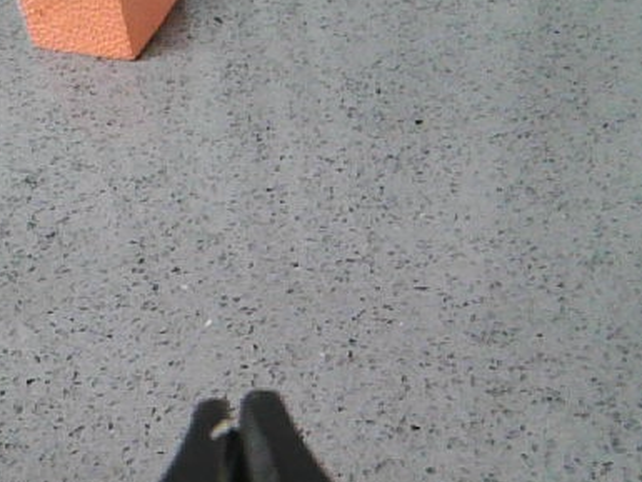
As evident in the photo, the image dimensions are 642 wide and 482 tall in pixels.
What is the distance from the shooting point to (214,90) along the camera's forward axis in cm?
37.9

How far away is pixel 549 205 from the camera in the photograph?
32.3 centimetres

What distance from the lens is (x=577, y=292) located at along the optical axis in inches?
11.66

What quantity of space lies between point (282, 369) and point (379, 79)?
0.159 metres

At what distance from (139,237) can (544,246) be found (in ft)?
0.502

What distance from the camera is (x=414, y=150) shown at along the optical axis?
0.346 meters

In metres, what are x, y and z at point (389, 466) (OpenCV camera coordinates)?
(0.021, 0.069, 0.255)

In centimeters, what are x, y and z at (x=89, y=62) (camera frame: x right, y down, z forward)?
(-11.5, -8.9, 39.8)

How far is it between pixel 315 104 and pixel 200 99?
0.175 feet

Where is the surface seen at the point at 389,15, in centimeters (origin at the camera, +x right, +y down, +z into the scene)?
(3.3, -11.1, 41.1)

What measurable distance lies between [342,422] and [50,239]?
141 millimetres

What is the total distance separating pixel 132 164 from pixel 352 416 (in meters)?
0.152

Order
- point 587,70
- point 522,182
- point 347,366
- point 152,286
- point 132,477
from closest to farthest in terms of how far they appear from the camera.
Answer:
point 132,477 → point 347,366 → point 152,286 → point 522,182 → point 587,70

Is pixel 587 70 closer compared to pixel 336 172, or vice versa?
pixel 336 172

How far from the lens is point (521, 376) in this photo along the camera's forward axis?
27.5cm

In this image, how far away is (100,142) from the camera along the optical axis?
359 millimetres

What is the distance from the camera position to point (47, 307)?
11.78 inches

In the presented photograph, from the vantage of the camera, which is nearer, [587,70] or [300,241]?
[300,241]

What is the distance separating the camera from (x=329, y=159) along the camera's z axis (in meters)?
0.346

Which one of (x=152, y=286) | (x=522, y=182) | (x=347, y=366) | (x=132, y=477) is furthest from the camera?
(x=522, y=182)

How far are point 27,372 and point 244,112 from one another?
0.152m

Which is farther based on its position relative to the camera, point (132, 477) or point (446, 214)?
point (446, 214)

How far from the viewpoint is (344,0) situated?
0.422m
